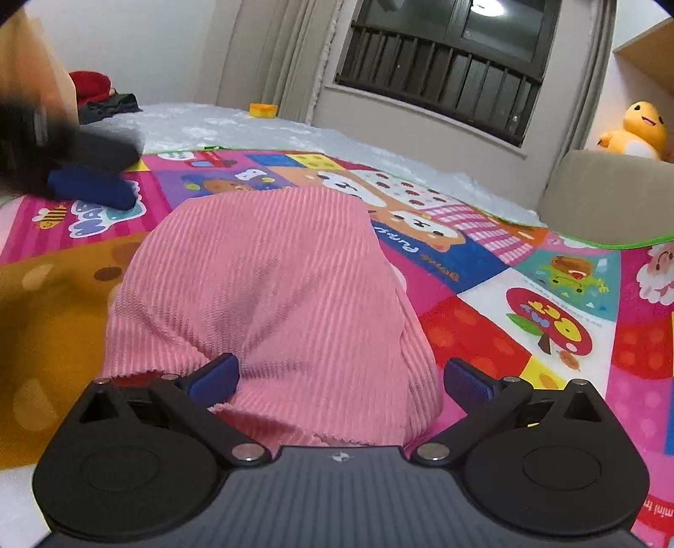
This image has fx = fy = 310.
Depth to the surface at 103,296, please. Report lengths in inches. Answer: Around 6.6 in.
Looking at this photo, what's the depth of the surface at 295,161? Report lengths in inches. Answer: It's 22.7 in away.
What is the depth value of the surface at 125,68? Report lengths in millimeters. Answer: Roughly 1031 mm from the viewpoint.
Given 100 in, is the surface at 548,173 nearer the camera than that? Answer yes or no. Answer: yes
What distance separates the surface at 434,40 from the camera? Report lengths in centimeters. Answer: Looks like 156.3 cm.
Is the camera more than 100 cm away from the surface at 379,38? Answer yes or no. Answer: yes
